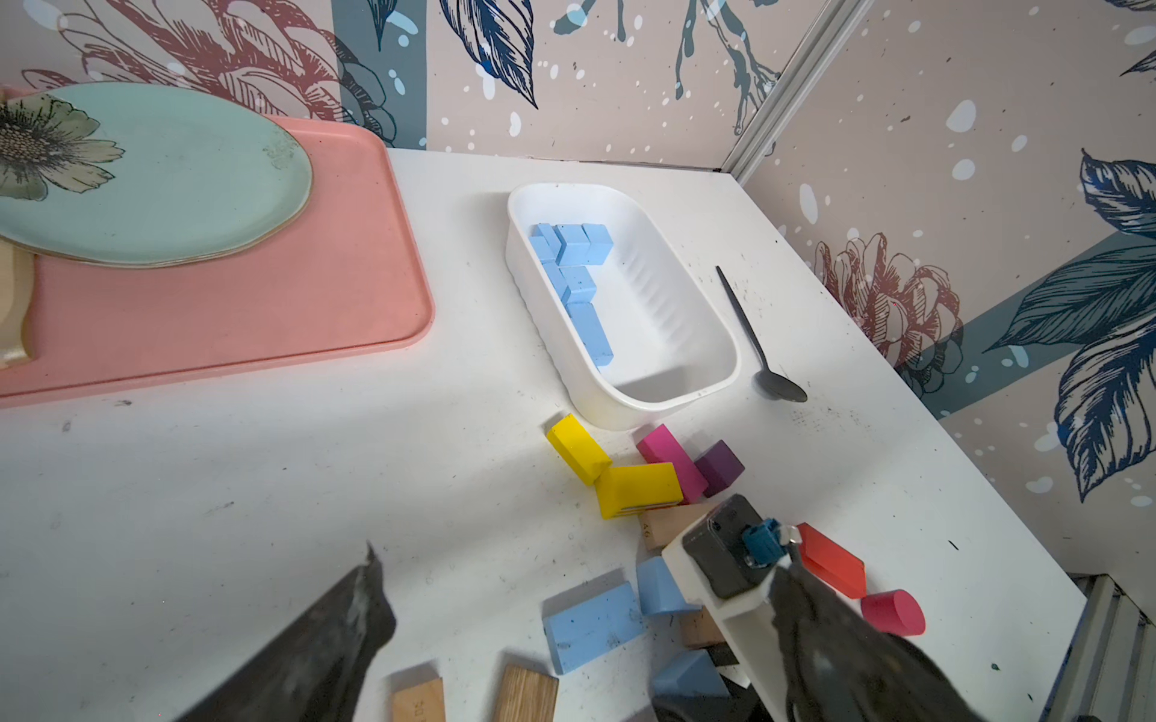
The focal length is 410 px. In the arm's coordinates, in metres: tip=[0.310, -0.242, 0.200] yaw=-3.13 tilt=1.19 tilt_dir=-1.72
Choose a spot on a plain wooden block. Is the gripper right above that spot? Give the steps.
Plain wooden block: at (527, 693)
Where the gripper would land: (456, 656)
Offset right in the picture ≈ 0.038 m
Offset up in the picture ≈ -0.015 m
Picture right, in the arm's axes = (cos(yaw), sin(yaw)) = (cos(-3.13), sin(-3.13)) = (-1.000, -0.012)
Picture up, in the arm's axes = (-sin(yaw), cos(yaw)) = (0.012, -1.000)
Move = offset right × picture right + offset up × picture up = 0.038 × (-1.000, -0.012) + (-0.015) × (0.012, -1.000) = (-0.038, 0.015) m
New position = tip + move = (0.310, -0.242) + (-0.038, 0.015) = (0.272, -0.227) m
Distance to move = √((-0.038)² + 0.015²) = 0.041 m
Lined up (within 0.02 m)? 0.041 ≥ 0.02, so no
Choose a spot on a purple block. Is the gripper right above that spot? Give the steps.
Purple block: at (720, 467)
Where the gripper would land: (456, 656)
Offset right in the picture ≈ 0.186 m
Offset up in the picture ≈ 0.122 m
Picture right, in the arm's axes = (cos(yaw), sin(yaw)) = (cos(-3.13), sin(-3.13)) = (-1.000, -0.012)
Picture up, in the arm's axes = (-sin(yaw), cos(yaw)) = (0.012, -1.000)
Move = offset right × picture right + offset up × picture up = 0.186 × (-1.000, -0.012) + 0.122 × (0.012, -1.000) = (-0.185, -0.124) m
New position = tip + move = (0.310, -0.242) + (-0.185, -0.124) = (0.125, -0.366) m
Distance to move = √((-0.185)² + (-0.124)²) = 0.223 m
Lined up (within 0.02 m)? 0.223 ≥ 0.02, so no
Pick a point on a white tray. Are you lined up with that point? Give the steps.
White tray: at (672, 342)
Where the gripper would land: (456, 656)
Offset right in the picture ≈ 0.177 m
Offset up in the picture ≈ 0.260 m
Picture right, in the arm's axes = (cos(yaw), sin(yaw)) = (cos(-3.13), sin(-3.13)) = (-1.000, -0.012)
Picture up, in the arm's axes = (-sin(yaw), cos(yaw)) = (0.012, -1.000)
Move = offset right × picture right + offset up × picture up = 0.177 × (-1.000, -0.012) + 0.260 × (0.012, -1.000) = (-0.174, -0.262) m
New position = tip + move = (0.310, -0.242) + (-0.174, -0.262) = (0.136, -0.504) m
Distance to move = √((-0.174)² + (-0.262)²) = 0.315 m
Lined up (within 0.02 m)? 0.315 ≥ 0.02, so no
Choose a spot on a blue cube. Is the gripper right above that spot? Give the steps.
Blue cube: at (580, 284)
Where the gripper would land: (456, 656)
Offset right in the picture ≈ 0.062 m
Offset up in the picture ≈ 0.274 m
Picture right, in the arm's axes = (cos(yaw), sin(yaw)) = (cos(-3.13), sin(-3.13)) = (-1.000, -0.012)
Picture up, in the arm's axes = (-sin(yaw), cos(yaw)) = (0.012, -1.000)
Move = offset right × picture right + offset up × picture up = 0.062 × (-1.000, -0.012) + 0.274 × (0.012, -1.000) = (-0.059, -0.275) m
New position = tip + move = (0.310, -0.242) + (-0.059, -0.275) = (0.251, -0.517) m
Distance to move = √((-0.059)² + (-0.275)²) = 0.281 m
Lined up (within 0.02 m)? 0.281 ≥ 0.02, so no
